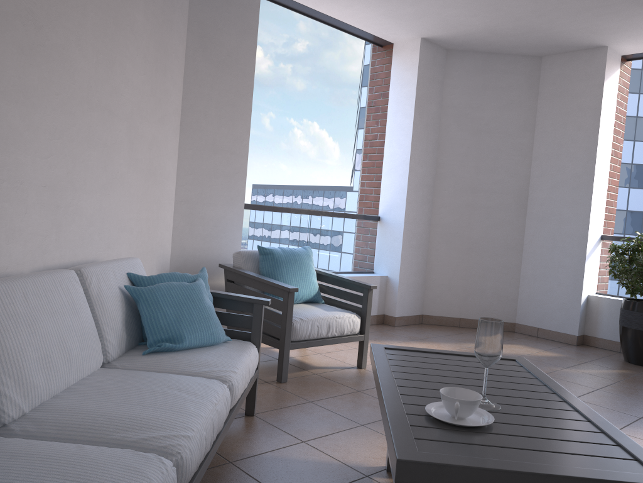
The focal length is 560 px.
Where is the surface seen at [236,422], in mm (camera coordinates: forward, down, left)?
(2737, 887, 418)

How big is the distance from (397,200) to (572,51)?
7.49ft

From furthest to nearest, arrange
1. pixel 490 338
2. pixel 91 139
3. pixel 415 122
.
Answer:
1. pixel 415 122
2. pixel 91 139
3. pixel 490 338

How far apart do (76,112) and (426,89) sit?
401 centimetres

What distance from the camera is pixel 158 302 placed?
242cm

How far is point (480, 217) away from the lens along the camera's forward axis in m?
5.89

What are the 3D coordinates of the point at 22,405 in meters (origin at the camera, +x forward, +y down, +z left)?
(1.58, 0.47, 0.85)

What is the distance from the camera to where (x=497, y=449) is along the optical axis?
1.46m

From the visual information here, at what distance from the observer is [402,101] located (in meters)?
5.67

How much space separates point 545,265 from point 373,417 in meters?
3.47

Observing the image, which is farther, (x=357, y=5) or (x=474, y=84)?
(x=474, y=84)

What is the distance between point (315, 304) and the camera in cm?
400

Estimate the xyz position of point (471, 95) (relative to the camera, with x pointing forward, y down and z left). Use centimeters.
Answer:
(584, -153, -157)

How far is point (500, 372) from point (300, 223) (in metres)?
3.09

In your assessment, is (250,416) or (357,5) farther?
(357,5)

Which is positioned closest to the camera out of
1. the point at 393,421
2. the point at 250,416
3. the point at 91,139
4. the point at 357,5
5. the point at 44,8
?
the point at 393,421

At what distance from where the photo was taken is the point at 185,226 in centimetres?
395

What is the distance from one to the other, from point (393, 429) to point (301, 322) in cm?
203

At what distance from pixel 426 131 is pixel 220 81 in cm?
247

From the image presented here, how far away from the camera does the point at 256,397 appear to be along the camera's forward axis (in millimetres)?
2854

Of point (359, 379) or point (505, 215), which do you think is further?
point (505, 215)

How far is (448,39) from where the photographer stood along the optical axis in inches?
218

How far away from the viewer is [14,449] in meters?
1.34
